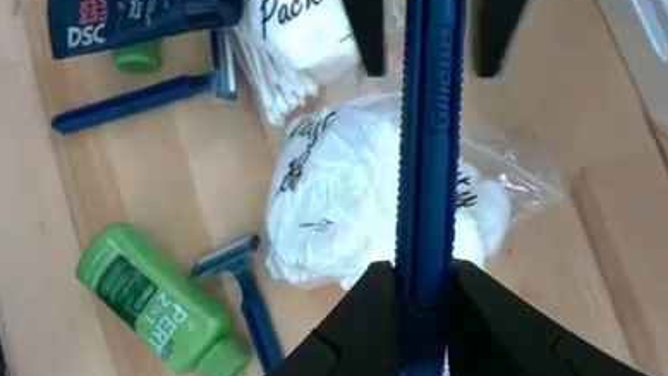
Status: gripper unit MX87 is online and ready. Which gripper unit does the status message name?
The status message names gripper unit MX87.
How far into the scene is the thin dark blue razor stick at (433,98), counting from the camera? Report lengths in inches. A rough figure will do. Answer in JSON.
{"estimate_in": 4}
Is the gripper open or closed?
Closed on a blue razor.
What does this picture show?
A gripper holds up a blue Gillette razor above a wooden surface with toiletries and plastic bags of white items on it.
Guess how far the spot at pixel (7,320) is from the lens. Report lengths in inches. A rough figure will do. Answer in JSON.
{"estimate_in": 13}
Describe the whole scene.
Black gripper fingers hold a dark blue razor handle close to the camera. Below it, on a light wooden surface, are two more blue razors, a green Pert bottle, a dark blue tube marked DSC and clear bags of white items with black handwriting. Some cotton swabs stick out near the top.
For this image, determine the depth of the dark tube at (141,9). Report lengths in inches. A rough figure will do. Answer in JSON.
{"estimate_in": 11}
